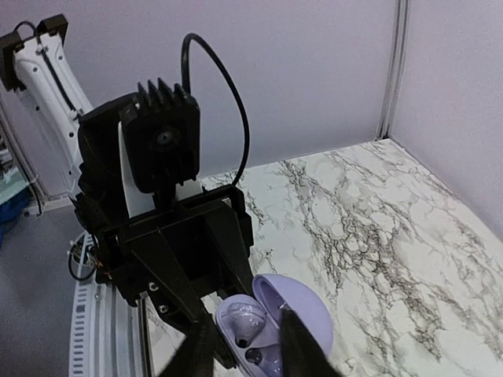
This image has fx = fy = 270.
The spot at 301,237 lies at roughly 47cm from the camera.
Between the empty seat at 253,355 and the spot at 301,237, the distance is 39cm.
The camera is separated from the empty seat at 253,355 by 9cm.
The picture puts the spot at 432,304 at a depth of 34cm.
